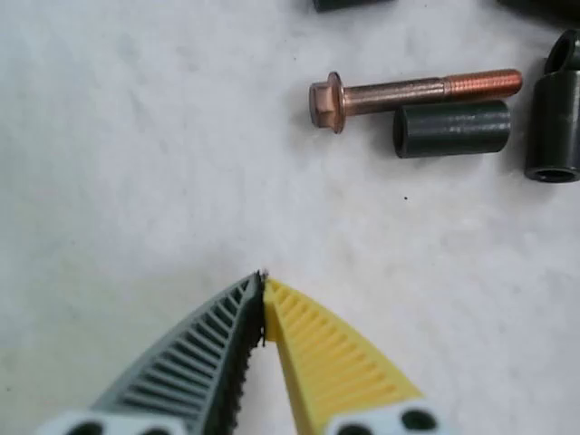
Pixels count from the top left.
Pixel <207, 269> is how far from the camera?
[A] 12 in
[B] 6 in
[C] 1 in
[D] 3 in
B

Going by depth from the camera, is pixel <28, 19> the nearer one relative to pixel <336, 216>?
[A] Yes
[B] No
B

What's the camera's distance to pixel <377, 402>?
[A] 11 in
[B] 6 in
[C] 2 in
[D] 3 in
D

Estimate how far from the lens pixel <388, 45> is.
[A] 3 in
[B] 6 in
B

How far is it from pixel <336, 216> over to pixel <388, 45>?
[A] 3 in
[B] 5 in
[C] 1 in
A

Depth reading at pixel <543, 99>?
[A] 2 in
[B] 5 in
[C] 3 in
[D] 1 in
B

i need the depth for pixel <323, 211>
[A] 10 in
[B] 6 in
B

